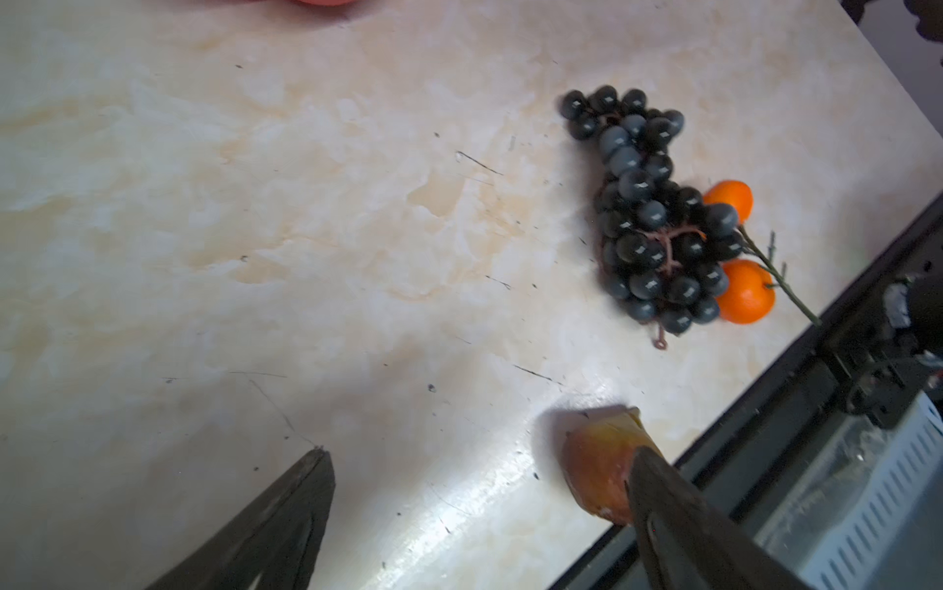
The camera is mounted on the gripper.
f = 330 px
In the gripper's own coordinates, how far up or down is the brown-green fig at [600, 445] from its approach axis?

down 0.054 m

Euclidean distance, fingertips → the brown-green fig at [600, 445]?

0.096 m

